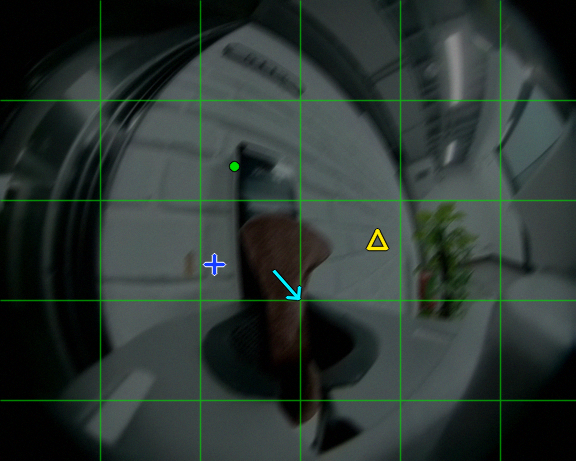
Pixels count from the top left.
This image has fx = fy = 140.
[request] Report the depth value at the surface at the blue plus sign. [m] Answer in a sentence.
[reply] The distance from the camera to the surface at the blue plus sign is 0.113 m.
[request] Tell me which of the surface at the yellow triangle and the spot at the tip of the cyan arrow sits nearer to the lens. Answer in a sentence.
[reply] Of the two, the surface at the yellow triangle and the spot at the tip of the cyan arrow, the one nearest the camera is the spot at the tip of the cyan arrow.
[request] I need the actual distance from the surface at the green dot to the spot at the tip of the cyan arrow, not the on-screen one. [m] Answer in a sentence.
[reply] The distance of the surface at the green dot from the spot at the tip of the cyan arrow is about 0.126 m.
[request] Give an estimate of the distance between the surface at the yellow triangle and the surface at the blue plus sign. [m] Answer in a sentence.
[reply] From the surface at the yellow triangle to the surface at the blue plus sign it is 0.480 m.
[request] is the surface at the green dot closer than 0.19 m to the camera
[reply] yes
